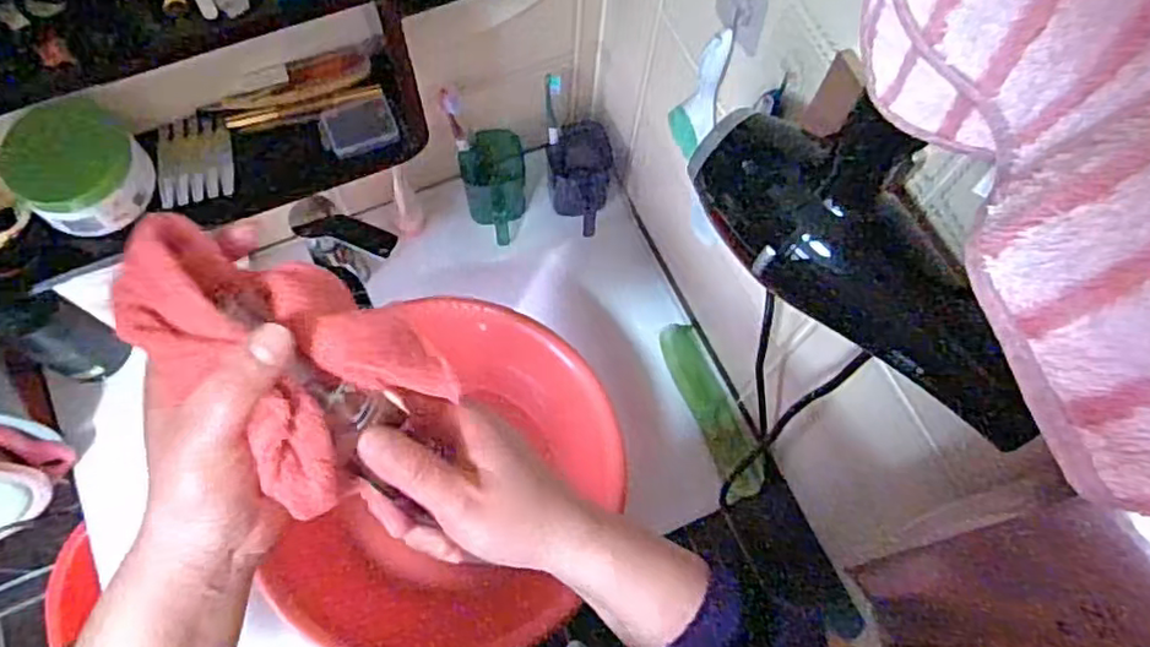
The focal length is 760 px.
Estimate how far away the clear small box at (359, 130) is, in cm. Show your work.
Edge pixels: (321, 139), (394, 115)
Actual span ≈ 6.7 cm
Apparent span = √((394 - 321)² + (139 - 115)²) = 77 px
Distance = focal length · actual span / apparent span = 760 · 6.7 / 77 = 66.1 cm
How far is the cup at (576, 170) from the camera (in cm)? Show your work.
Edge pixels: (578, 119), (588, 236)
Actual span ≈ 14.2 cm
Apparent span = √((588 - 578)² + (236 - 119)²) = 117 px
Distance = focal length · actual span / apparent span = 760 · 14.2 / 117 = 92.2 cm
